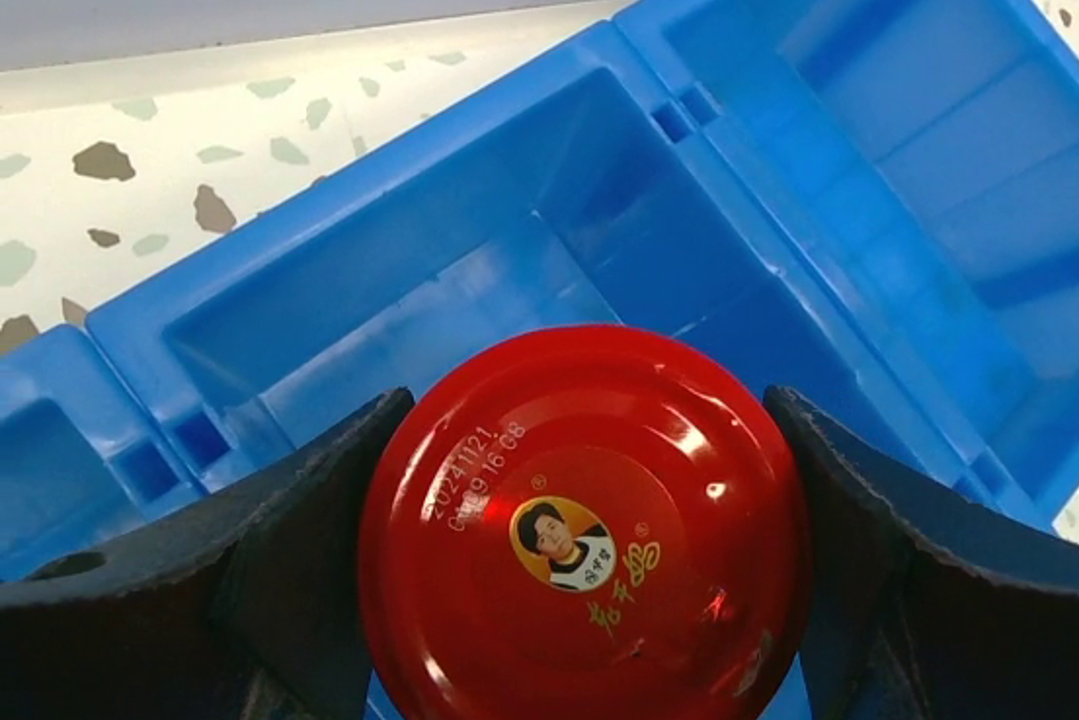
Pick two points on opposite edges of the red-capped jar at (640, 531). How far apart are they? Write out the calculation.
Real span ≈ 6.2 cm
Edge pixels: (361, 531), (806, 531)
Span in the image = 806 - 361 = 445 px
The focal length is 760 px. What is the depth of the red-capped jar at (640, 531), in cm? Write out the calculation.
Distance = focal length × real span / span in the image = 760 × 6.2 / 445 = 10.6 cm
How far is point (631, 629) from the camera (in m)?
0.104
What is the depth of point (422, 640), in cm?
10.0
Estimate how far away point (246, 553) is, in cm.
7.8
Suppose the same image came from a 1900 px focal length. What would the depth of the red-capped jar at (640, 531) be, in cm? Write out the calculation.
Distance = focal length × real span / span in the image = 1900 × 6.2 / 445 = 26.5 cm
